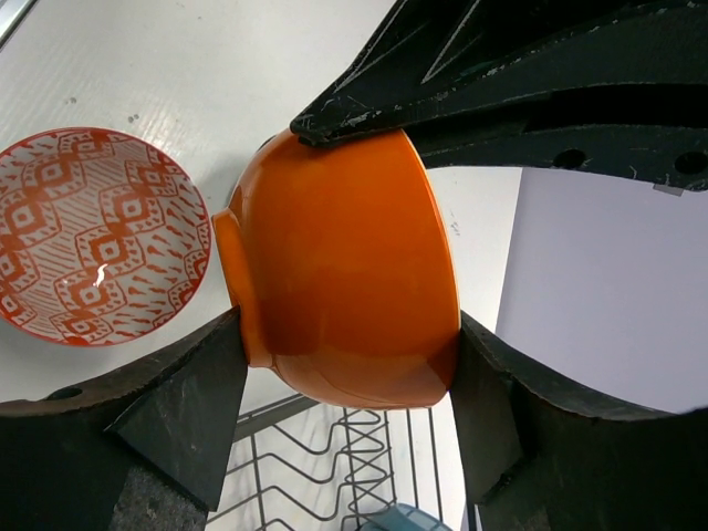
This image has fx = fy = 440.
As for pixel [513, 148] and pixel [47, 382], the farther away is pixel [47, 382].
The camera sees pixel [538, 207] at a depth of 808 millimeters.
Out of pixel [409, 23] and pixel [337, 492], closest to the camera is pixel [409, 23].
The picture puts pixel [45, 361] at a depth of 288 millimeters.
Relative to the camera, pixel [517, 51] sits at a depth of 110 millimeters.
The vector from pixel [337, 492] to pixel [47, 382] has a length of 299 millimeters.
